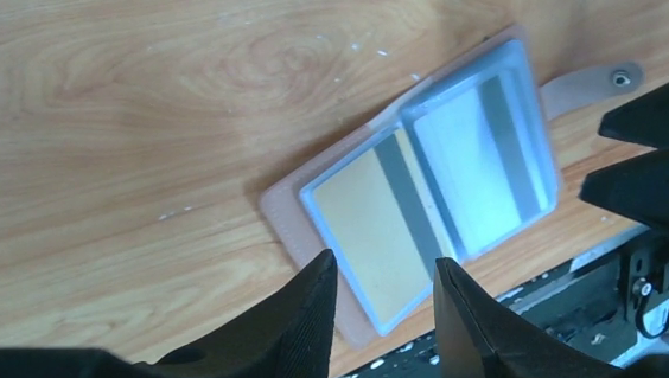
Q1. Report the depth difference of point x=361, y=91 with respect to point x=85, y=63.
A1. 4.6cm behind.

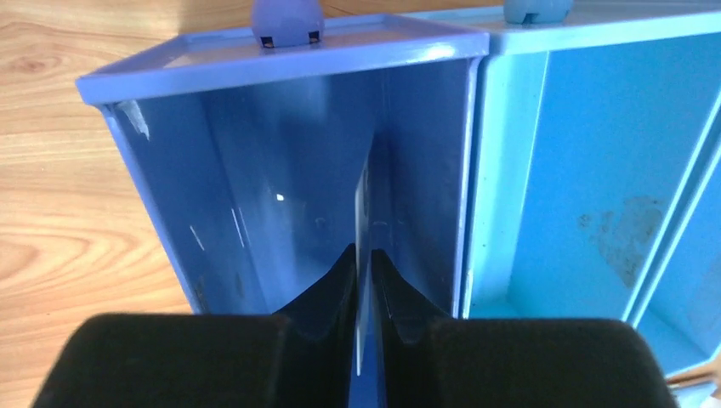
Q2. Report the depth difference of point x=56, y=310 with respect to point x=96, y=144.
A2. 3.0cm behind.

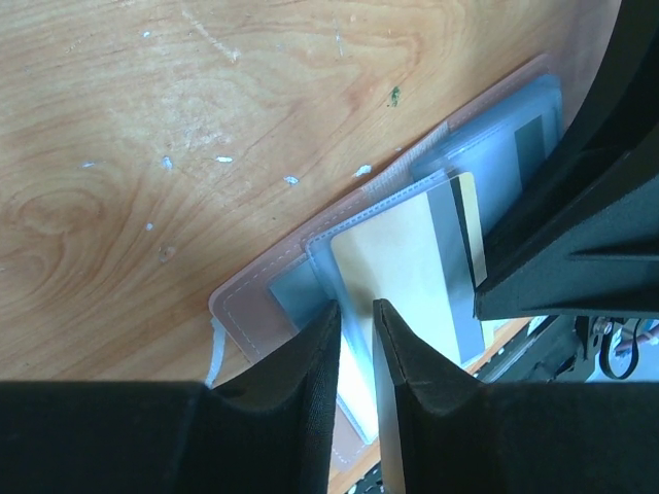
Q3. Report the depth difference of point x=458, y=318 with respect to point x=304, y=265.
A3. 3.6cm behind.

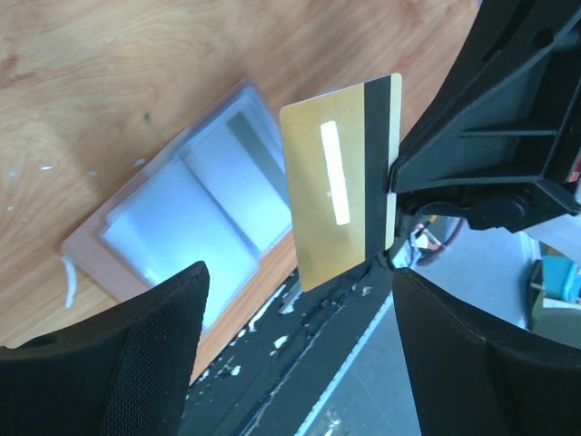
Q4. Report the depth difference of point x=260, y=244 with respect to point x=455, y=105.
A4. 11.5cm behind.

